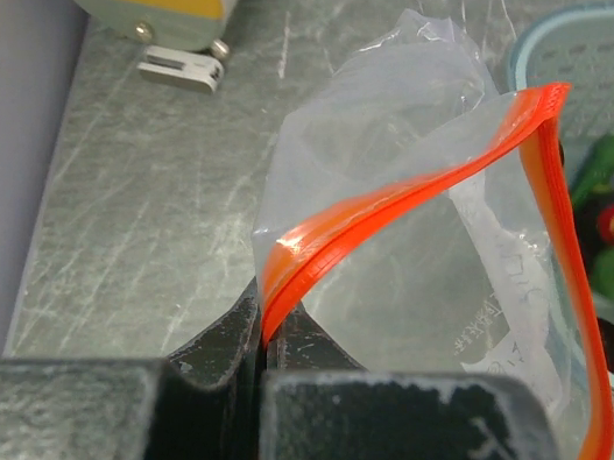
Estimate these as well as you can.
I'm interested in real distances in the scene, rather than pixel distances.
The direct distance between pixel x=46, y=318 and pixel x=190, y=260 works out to 6.8in.
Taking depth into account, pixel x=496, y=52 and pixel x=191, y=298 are 18.0in apart.
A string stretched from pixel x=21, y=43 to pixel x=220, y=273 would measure 14.7in.
